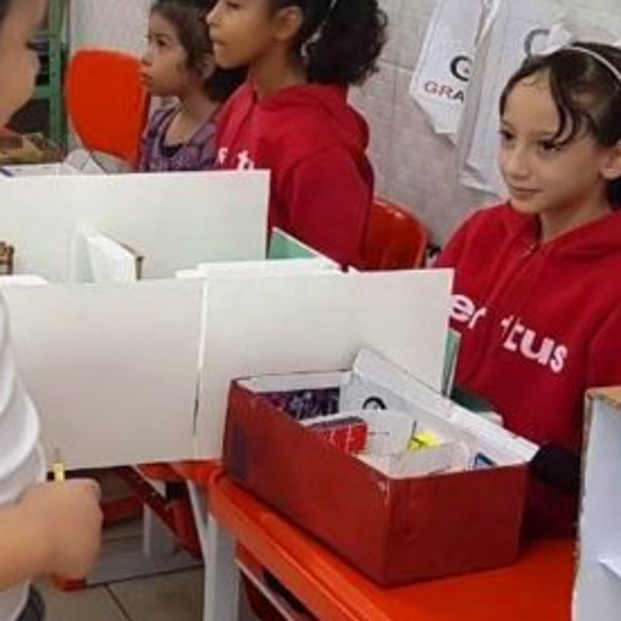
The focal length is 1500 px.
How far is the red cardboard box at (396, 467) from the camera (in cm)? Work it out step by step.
Edge pixels: (230, 384), (519, 552)
Physical span ≈ 31.3 cm
Span in the image = √((519 − 230)² + (552 − 384)²) = 334 px
Depth = focal length × physical span ÷ span in the image = 1500 × 31.3 ÷ 334 = 140.6 cm
